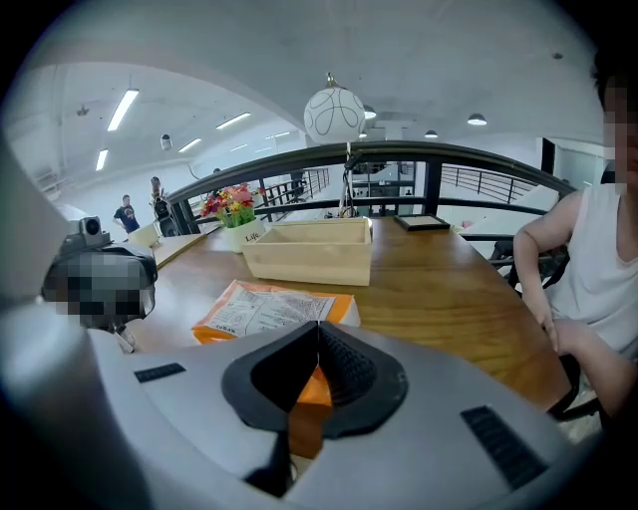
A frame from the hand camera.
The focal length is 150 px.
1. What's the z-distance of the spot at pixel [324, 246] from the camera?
around 21.9 centimetres
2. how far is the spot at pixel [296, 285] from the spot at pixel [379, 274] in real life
around 15.0 centimetres
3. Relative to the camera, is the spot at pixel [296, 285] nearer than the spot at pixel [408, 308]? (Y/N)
N
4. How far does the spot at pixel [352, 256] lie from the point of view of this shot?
around 21.6 centimetres
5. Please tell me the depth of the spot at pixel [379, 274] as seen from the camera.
around 25.9 centimetres
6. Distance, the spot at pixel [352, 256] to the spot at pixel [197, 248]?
around 58.9 centimetres
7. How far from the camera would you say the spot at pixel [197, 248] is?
around 49.3 centimetres
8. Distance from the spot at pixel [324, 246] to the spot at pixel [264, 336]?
around 15.5 centimetres
